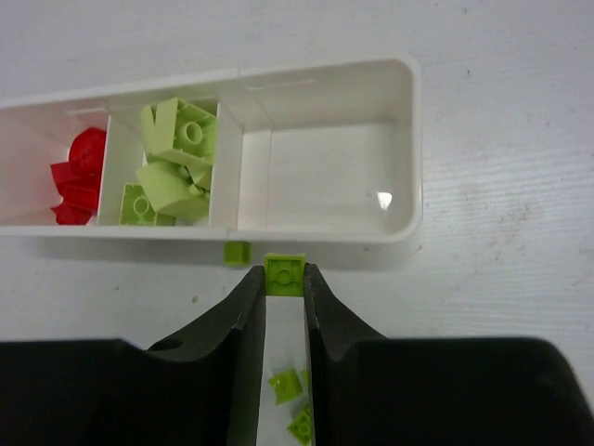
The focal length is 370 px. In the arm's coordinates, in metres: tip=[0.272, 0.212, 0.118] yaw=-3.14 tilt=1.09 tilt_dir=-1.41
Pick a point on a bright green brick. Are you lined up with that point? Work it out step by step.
Bright green brick: pixel (283, 268)
Spot straight below the gripper: (286, 273)
Error right in the picture ≈ 0.001 m
Error up in the picture ≈ 0.001 m
Picture right, in the arm's axes = (cos(yaw), sin(yaw)) = (cos(-3.14), sin(-3.14)) = (-1.000, -0.002)
Picture up, in the arm's axes = (-sin(yaw), cos(yaw)) = (0.002, -1.000)
Move = error right × picture right + error up × picture up = 0.001 × (-1.000, -0.002) + 0.001 × (0.002, -1.000) = (-0.001, -0.001) m
New position = tip + move = (0.272, 0.212) + (-0.001, -0.001) = (0.271, 0.211) m
Distance to move = √((-0.001)² + (-0.001)²) = 0.001 m
Lined up (within 0.02 m)? 0.001 < 0.02, so yes
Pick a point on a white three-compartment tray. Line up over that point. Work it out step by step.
White three-compartment tray: pixel (318, 160)
Spot straight below the gripper: (286, 273)
Error right in the picture ≈ -0.008 m (measured in the arm's xy plane; from this camera angle, the point appears right of the landing spot)
Error up in the picture ≈ 0.082 m
Picture right, in the arm's axes = (cos(yaw), sin(yaw)) = (cos(-3.14), sin(-3.14)) = (-1.000, -0.002)
Picture up, in the arm's axes = (-sin(yaw), cos(yaw)) = (0.002, -1.000)
Move = error right × picture right + error up × picture up = -0.008 × (-1.000, -0.002) + 0.082 × (0.002, -1.000) = (0.008, -0.082) m
New position = tip + move = (0.272, 0.212) + (0.008, -0.082) = (0.280, 0.130) m
Distance to move = √(0.008² + (-0.082)²) = 0.082 m
Lined up before the move (within 0.02 m)? 0.082 ≥ 0.02, so no
